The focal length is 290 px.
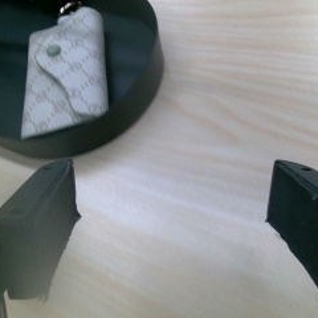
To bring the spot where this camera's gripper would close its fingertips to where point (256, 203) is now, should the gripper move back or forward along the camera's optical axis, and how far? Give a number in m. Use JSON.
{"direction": "forward", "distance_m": 0.050}

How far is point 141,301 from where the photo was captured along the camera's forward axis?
15.0 centimetres

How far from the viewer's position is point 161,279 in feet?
0.504

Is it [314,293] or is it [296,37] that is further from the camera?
[296,37]

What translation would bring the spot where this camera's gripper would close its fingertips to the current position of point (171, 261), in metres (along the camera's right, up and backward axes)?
(0.003, -0.049, -0.044)

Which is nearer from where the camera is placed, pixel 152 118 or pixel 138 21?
pixel 152 118

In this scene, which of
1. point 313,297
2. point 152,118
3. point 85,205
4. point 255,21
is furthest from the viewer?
point 255,21

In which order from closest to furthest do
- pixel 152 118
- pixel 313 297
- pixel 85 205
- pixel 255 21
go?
pixel 313 297, pixel 85 205, pixel 152 118, pixel 255 21

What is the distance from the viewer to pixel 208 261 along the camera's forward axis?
154mm

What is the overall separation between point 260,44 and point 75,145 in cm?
15.1

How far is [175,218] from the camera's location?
167mm

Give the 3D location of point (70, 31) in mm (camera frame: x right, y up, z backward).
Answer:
(-67, 97, -214)

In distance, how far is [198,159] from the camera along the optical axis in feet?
0.592

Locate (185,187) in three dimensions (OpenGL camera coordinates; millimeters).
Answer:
(16, -17, -174)

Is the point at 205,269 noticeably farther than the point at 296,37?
No

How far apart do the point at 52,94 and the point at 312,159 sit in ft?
0.558

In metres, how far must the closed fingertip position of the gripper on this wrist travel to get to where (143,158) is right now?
0.076

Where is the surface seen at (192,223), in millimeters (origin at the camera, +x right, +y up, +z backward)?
(19, -36, -164)

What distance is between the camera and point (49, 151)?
7.46 inches

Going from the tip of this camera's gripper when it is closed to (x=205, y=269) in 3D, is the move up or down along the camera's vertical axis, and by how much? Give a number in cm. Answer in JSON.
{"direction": "down", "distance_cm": 5.2}

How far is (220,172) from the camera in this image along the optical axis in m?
0.174

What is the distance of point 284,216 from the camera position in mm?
92

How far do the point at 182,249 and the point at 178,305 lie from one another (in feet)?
0.091

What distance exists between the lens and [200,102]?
0.199 meters

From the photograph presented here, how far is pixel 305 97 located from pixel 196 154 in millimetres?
79

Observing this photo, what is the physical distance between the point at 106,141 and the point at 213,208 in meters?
0.083

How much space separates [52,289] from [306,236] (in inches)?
5.44
